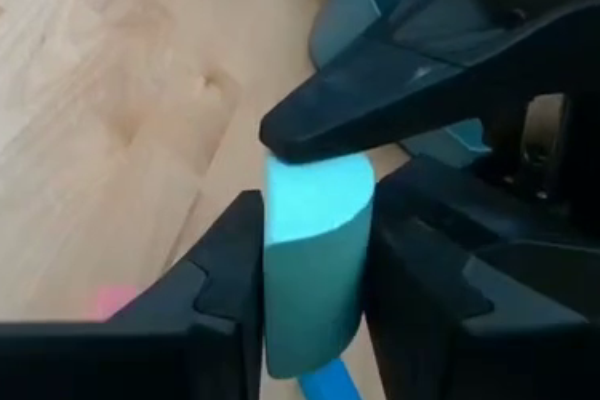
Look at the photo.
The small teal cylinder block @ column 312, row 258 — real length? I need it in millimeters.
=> 35 mm.
